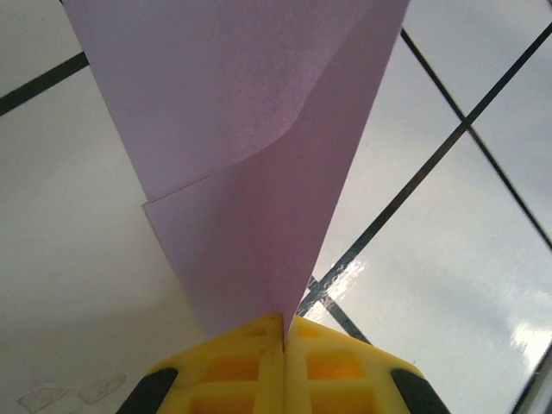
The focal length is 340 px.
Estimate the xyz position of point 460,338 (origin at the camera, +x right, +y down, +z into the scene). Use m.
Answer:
(0.074, 0.051, 0.134)

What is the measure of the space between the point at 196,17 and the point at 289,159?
0.055 meters

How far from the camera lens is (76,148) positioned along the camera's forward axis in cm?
9.4

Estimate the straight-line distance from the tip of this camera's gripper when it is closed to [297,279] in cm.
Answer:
2.0

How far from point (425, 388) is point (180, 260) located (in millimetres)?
70

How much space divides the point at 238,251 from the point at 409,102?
9.3 centimetres

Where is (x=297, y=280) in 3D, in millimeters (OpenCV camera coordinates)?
(7, 23, 109)

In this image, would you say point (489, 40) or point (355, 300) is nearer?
point (355, 300)

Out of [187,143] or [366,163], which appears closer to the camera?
[187,143]

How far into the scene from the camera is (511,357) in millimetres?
143

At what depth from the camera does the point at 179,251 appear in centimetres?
10.1

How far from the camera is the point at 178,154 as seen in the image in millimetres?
103

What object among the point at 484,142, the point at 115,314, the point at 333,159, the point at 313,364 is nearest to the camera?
the point at 313,364

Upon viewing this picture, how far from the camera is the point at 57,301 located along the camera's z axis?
0.088 metres

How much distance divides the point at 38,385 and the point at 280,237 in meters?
0.075

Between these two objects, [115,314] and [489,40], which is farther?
[489,40]

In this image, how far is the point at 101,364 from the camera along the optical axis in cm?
9.0

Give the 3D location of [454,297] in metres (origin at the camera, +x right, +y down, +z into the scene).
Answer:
(0.072, 0.035, 0.135)

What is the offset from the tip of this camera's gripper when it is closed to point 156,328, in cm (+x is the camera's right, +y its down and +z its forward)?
(-3.5, 0.0, 0.2)

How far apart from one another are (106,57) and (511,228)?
172 mm

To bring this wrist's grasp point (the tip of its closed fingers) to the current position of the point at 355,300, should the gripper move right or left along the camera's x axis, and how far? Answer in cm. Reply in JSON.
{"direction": "right", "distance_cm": 2.7}

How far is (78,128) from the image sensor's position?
94 mm

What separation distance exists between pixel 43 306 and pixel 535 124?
0.698ft

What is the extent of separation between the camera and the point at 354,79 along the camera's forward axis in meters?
0.124

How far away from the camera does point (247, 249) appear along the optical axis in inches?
4.18

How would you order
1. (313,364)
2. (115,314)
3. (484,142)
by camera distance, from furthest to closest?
1. (484,142)
2. (115,314)
3. (313,364)

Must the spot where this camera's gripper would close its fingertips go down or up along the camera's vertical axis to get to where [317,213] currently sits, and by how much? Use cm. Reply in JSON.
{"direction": "up", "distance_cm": 3.3}
